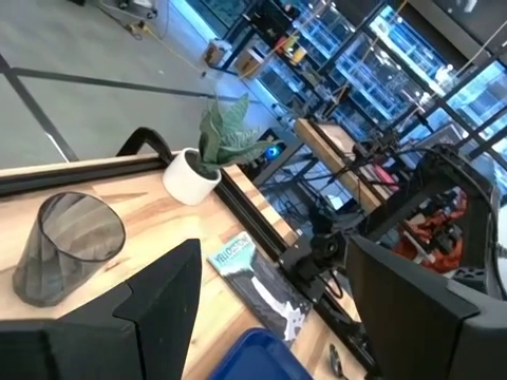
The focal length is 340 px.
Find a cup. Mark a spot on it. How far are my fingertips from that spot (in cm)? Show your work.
Where the fingertips would meet: pixel (273, 253), depth ≈ 11.0 cm
Cup: pixel (77, 233), depth ≈ 39.1 cm
Ahead = object depth - fingertip depth = 39.1 - 11.0 = 28.1 cm
Right of the fingertips ≈ -19.9 cm
Down from the fingertips ≈ 2.7 cm
Total distance = √(ahead² + right² + down²) = √(28.1² + (-19.9)² + 2.7²) = 34.5 cm
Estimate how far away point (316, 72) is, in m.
4.370
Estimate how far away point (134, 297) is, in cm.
6.7
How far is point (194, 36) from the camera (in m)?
5.191
